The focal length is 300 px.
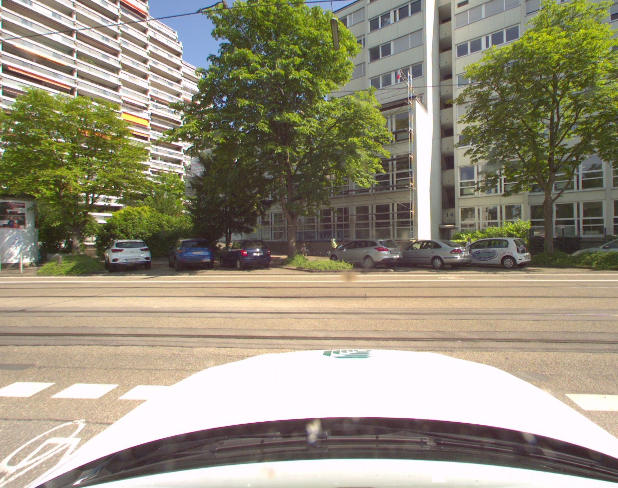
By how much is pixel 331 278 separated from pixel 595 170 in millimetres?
24899

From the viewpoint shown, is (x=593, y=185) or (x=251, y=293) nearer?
(x=251, y=293)

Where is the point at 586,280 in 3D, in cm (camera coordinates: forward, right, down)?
(838, 877, 116)

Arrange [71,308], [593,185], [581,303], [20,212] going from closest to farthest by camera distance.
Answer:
1. [581,303]
2. [71,308]
3. [20,212]
4. [593,185]

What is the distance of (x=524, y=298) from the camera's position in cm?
621

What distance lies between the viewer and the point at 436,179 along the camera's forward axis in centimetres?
2581

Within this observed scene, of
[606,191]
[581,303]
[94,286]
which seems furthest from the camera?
[606,191]

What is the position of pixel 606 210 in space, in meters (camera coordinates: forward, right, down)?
(20.45, 23.26, -2.59)

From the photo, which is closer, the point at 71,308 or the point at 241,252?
the point at 71,308

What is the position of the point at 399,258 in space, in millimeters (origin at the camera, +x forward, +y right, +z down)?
(13817, 4429, 660)

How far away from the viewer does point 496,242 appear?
42.8 feet

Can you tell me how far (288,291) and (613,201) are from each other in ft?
89.1

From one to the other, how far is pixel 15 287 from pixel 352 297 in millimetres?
11832

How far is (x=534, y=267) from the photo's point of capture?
12.9 metres

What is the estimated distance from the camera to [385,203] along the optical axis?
2282cm

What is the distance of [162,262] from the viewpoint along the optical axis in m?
21.6

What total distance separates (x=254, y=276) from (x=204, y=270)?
15.1 ft

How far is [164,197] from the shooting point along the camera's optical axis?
46140 mm

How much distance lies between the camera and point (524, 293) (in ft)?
22.0

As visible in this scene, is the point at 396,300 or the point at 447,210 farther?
the point at 447,210

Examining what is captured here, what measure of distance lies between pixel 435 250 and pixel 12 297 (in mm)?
14714

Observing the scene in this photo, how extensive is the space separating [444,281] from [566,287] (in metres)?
3.21

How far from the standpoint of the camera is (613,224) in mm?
20185
